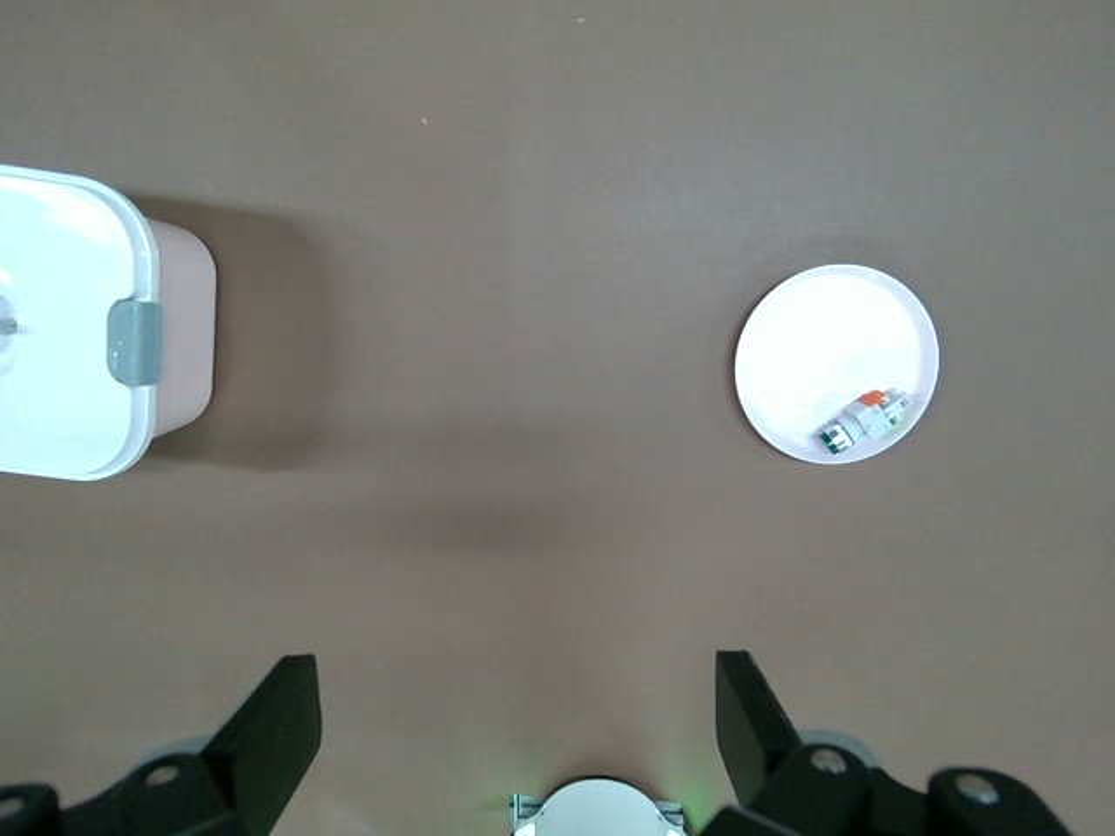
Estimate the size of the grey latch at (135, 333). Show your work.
Real span ~ 6.4 cm
Endpoints: (135, 302), (135, 385)
Span in the image = 385 - 302 = 83 px
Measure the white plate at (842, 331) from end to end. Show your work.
Real span ~ 18.6 cm
Endpoints: (736, 364), (938, 364)
Span in the image = 938 - 736 = 202 px
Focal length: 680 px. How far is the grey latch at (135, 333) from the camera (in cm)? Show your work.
Depth = focal length * real span / span in the image = 680 * 6.4 / 83 = 52.4 cm
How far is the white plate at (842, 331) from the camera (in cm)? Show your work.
Depth = focal length * real span / span in the image = 680 * 18.6 / 202 = 62.6 cm
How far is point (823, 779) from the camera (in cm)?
9.9
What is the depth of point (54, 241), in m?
0.51
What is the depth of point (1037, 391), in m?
0.63
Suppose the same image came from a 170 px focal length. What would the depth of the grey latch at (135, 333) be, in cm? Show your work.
Depth = focal length * real span / span in the image = 170 * 6.4 / 83 = 13.1 cm
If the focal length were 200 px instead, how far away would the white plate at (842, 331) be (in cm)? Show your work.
Depth = focal length * real span / span in the image = 200 * 18.6 / 202 = 18.4 cm
